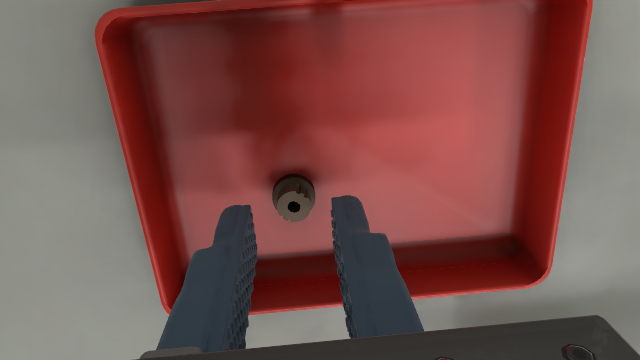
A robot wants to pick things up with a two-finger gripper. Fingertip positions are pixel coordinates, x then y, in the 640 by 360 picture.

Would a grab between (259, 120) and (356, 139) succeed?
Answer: No

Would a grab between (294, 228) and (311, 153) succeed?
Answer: Yes

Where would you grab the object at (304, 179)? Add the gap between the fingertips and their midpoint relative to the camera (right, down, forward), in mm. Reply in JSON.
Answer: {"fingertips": [[246, 188], [341, 192]], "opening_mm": 40, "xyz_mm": [-11, 4, 186]}

